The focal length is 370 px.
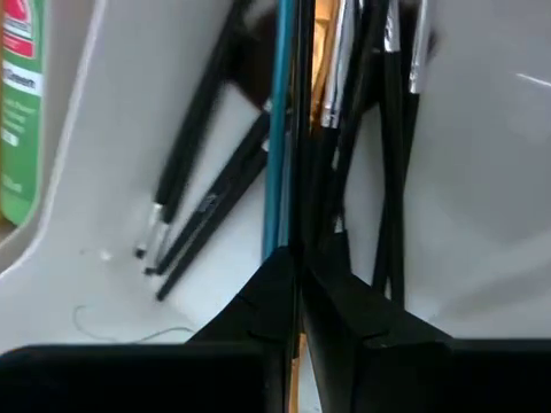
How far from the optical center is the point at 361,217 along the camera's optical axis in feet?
0.450

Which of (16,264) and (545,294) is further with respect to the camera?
(16,264)

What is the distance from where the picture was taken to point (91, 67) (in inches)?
4.82

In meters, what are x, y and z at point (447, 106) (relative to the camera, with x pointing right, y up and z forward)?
(0.055, 0.032, 0.121)

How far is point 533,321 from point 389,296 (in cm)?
4.5

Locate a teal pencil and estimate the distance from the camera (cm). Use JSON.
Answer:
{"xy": [276, 115], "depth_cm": 12.5}

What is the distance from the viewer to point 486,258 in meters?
0.125

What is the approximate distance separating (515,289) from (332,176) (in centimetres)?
7.0

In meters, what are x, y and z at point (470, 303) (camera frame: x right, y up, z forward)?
(0.068, -0.034, 0.130)

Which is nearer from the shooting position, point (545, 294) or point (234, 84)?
point (545, 294)

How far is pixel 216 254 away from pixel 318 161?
0.079 m

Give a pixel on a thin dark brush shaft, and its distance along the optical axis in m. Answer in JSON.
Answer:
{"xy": [301, 138], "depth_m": 0.122}

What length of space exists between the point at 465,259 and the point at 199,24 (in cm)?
12.4

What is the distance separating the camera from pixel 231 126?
6.06 inches

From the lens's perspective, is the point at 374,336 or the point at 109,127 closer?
the point at 374,336

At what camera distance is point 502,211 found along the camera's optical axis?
0.391 feet

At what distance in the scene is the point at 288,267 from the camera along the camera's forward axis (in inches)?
3.57

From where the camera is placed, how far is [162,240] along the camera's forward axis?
0.179m

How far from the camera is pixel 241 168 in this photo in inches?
6.00
